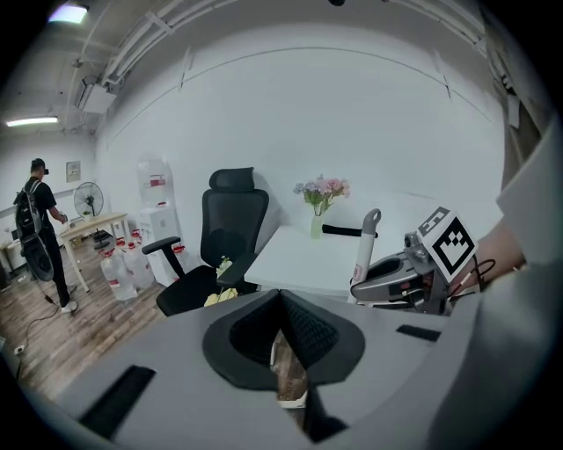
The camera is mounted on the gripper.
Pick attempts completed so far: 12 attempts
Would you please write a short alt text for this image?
Wide-angle view of an office chair, a vase of flowers and a marked gripper device in a white room.
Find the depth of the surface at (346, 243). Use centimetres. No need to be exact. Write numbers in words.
Sixty-five centimetres
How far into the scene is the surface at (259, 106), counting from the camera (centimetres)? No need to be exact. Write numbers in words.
Seventy-one centimetres
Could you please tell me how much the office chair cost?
Sorry, the photo can't tell me that.
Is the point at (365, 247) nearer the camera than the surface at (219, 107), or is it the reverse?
The point at (365, 247)
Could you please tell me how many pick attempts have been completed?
So far, 12 attempts have been completed.
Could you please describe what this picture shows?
It shows a fisheye view of a white-walled room with a black office chair, a vase of flowers on a white table, a hand-held device with a black-and-white marker, large water bottles, and a person wearing a backpack in the background.
